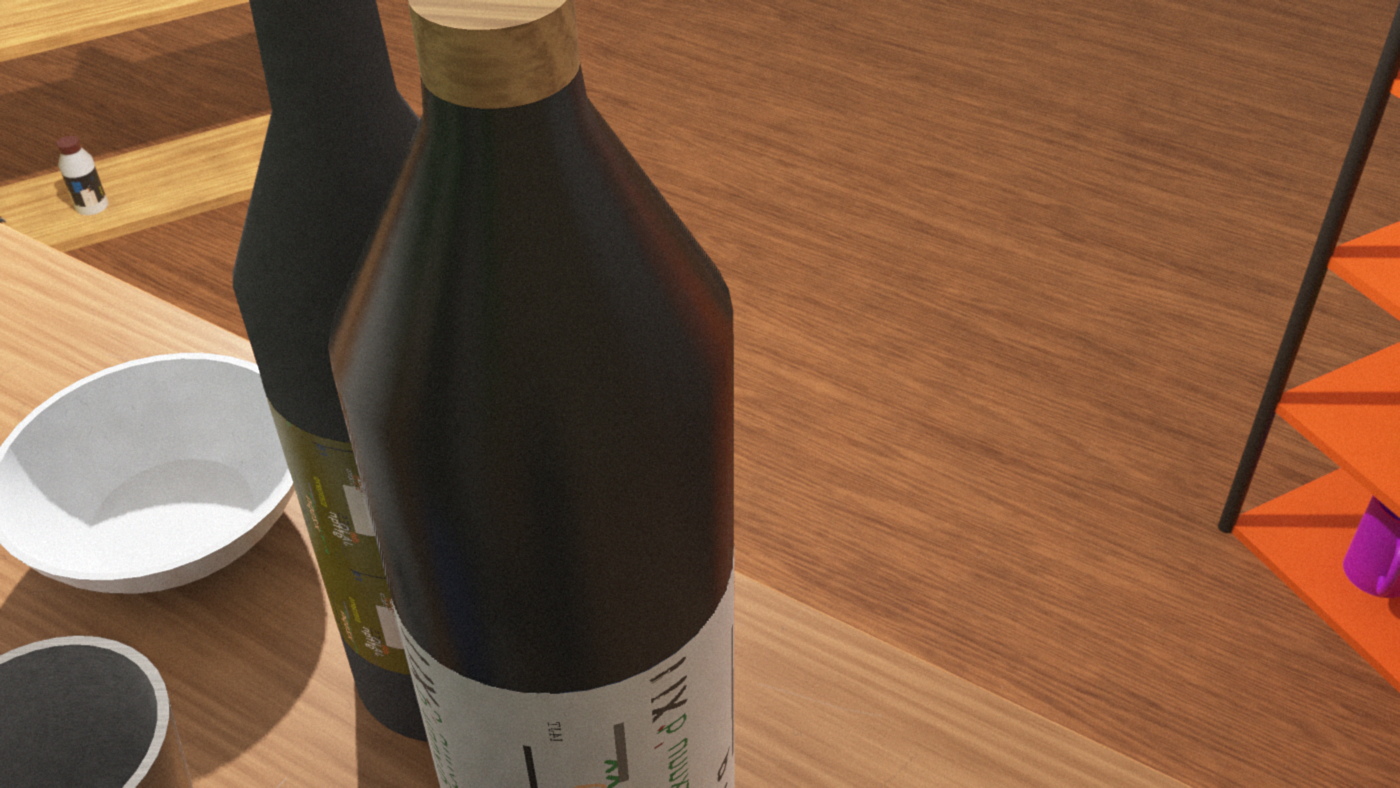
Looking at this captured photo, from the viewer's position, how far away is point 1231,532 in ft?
5.44

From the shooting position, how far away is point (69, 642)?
413 mm

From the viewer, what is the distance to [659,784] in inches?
14.81

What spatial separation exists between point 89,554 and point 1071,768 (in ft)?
1.25

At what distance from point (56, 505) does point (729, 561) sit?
34.3 cm

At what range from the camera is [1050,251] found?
2045 millimetres

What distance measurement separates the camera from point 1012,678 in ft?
4.98

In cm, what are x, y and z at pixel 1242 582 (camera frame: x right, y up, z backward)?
(60.5, -21.0, -160.7)

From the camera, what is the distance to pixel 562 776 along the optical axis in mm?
361

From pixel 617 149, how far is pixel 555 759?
156 mm

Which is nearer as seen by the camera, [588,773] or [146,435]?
[588,773]

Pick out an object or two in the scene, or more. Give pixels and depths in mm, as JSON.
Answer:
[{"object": "bottle", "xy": [544, 426], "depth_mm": 282}]

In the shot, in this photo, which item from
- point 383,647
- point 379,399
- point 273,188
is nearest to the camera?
point 379,399

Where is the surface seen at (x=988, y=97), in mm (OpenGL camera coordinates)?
(468, 481, -2341)

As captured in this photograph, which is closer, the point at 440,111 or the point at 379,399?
the point at 440,111

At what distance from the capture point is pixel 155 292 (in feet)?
6.60

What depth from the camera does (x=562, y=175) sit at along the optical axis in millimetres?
271

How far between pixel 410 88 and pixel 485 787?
2149 millimetres
